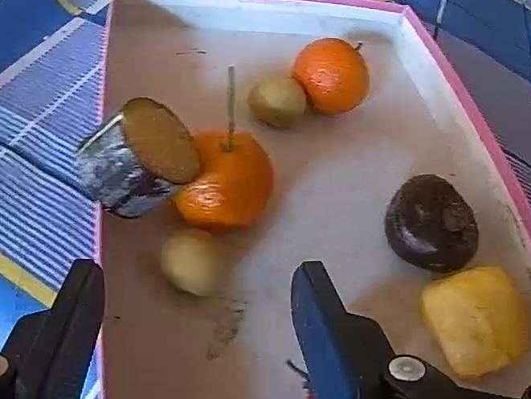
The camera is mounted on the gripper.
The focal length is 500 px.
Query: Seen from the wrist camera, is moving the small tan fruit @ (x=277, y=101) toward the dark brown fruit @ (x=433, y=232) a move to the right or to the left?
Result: right
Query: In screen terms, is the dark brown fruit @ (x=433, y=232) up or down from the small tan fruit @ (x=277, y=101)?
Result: down
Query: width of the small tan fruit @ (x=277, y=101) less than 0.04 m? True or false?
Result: true
